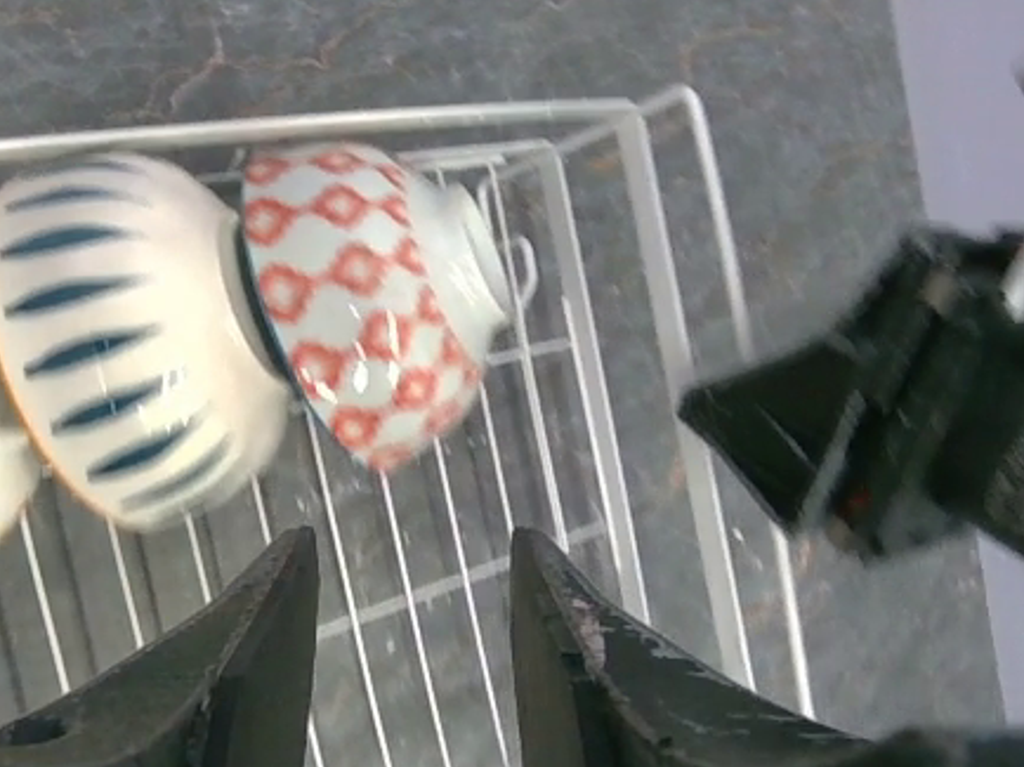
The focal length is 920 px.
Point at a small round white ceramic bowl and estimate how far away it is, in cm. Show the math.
Location: (145, 390)
Edges: (77, 160), (184, 509)
Size in the image = sqrt((184 - 77)**2 + (509 - 160)**2) = 365 px
True size ~ 9.7 cm
Depth = focal length * true size / size in the image = 920 * 9.7 / 365 = 24.4 cm
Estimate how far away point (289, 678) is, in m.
0.112
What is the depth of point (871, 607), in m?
0.577
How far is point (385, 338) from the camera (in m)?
0.270
